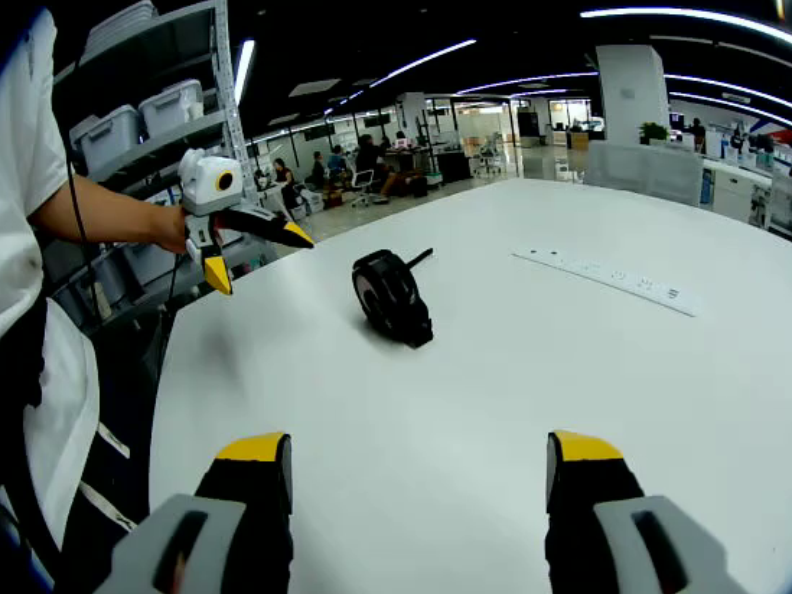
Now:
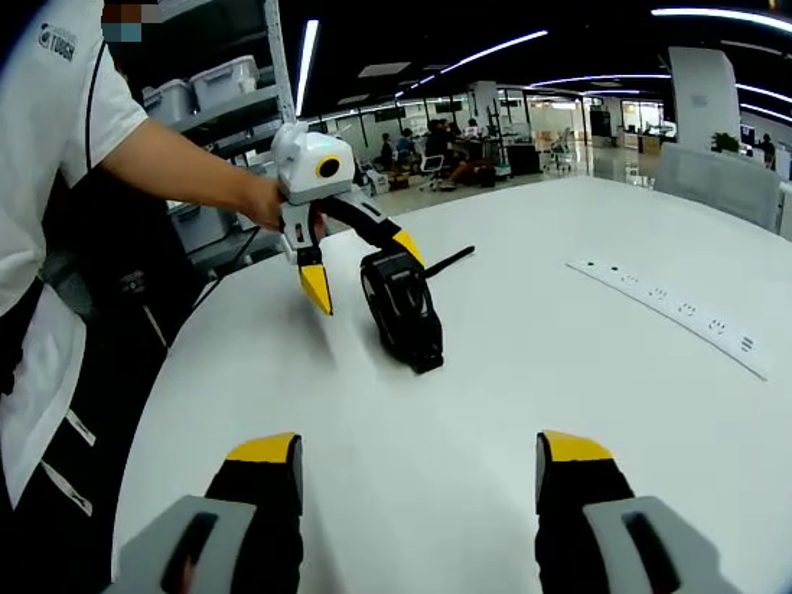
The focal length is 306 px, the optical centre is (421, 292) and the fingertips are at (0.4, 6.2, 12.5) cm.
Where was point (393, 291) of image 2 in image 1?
[388, 283]
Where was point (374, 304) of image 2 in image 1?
[368, 299]
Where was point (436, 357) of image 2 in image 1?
[427, 333]
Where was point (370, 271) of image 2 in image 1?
[365, 271]
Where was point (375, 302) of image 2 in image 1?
[371, 295]
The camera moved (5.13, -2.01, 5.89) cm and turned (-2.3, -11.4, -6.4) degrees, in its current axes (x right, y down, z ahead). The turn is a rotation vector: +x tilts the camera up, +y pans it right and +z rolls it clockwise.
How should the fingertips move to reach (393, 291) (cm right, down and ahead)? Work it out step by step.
Match in image 1: (388, 283)
Lens distortion: small
Corrected for the turn = (388, 283) rotated by (2.3, 11.4, 6.4) degrees = (451, 270)
Parallax in x = 451 - 393 = 58 px
Pixels from centre = 451 - 421 = 30 px
Depth = (focal length * move right - pixels from centre * move ahead) / parallax = (306 * 5.13 - 30 * 5.89) / 58 = (1569.78 - 176.7) / 58 = 1393.08 / 58 = 24.0 cm
Right of the camera = (x - centre x) * depth / focal length = (393 - 421) * 24.0 / 306 = -2.2 cm
Down from the camera = (y - centre y) * depth / focal length = (291 - 292) * 24.0 / 306 = -0.1 cm
From the fingertips = (right, down, depth) - fingertips = (-2.2, -0.1, 24.0) - (0.4, 6.2, 12.5) = (-2.6, -6.3, 11.5) cm
Would closing now pinch that exact spot? no
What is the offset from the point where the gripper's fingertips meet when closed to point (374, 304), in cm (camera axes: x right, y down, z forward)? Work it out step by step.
Match in image 1: (368, 299)
Lens distortion: small
Corrected for the turn = (368, 299) rotated by (2.3, 11.4, 6.4) degrees = (430, 284)
Parallax in x = 430 - 374 = 56 px
Pixels from centre = 430 - 421 = 9 px
Depth = (focal length * move right - pixels from centre * move ahead) / parallax = (306 * 5.13 - 9 * 5.89) / 56 = (1569.78 - 53.01) / 56 = 1516.77 / 56 = 27.1 cm
Right of the camera = (x - centre x) * depth / focal length = (374 - 421) * 27.1 / 306 = -4.2 cm
Down from the camera = (y - centre y) * depth / focal length = (304 - 292) * 27.1 / 306 = 1.1 cm
From the fingertips = (right, down, depth) - fingertips = (-4.2, 1.1, 27.1) - (0.4, 6.2, 12.5) = (-4.6, -5.1, 14.6) cm
Would closing now pinch that exact spot? no
